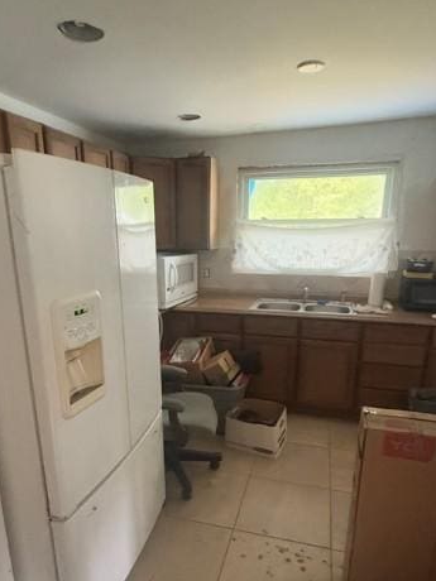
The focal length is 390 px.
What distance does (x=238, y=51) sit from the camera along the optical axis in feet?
6.41

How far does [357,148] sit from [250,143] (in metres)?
0.87

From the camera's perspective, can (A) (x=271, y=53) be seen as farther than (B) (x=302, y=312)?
No

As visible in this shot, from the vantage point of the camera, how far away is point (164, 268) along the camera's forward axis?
2938mm

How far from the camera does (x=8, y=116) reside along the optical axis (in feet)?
7.12

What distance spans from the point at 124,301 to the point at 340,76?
5.70 feet

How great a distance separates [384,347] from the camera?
2.83m

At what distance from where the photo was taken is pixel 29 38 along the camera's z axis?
5.82ft

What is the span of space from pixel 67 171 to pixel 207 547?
1690 mm

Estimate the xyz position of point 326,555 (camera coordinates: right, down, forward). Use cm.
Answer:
(50, 123, 169)

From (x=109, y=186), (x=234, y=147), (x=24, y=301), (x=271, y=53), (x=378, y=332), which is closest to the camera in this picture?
(x=24, y=301)

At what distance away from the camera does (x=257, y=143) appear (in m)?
3.58

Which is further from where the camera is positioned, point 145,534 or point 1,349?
point 145,534

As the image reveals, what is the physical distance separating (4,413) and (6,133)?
167 cm

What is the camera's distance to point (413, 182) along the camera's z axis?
3.28m

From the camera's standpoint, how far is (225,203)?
12.2ft

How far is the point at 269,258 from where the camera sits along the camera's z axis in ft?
12.0

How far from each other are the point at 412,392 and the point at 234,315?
1.35m

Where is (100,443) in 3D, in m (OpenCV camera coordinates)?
(-0.42, 0.55, 1.31)

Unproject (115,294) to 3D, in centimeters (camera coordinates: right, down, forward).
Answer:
(-38, 3, 141)

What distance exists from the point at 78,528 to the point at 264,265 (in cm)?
281

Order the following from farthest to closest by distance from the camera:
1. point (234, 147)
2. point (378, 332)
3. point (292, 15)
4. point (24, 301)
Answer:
point (234, 147) > point (378, 332) > point (292, 15) > point (24, 301)

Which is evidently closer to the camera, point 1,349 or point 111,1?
point 1,349
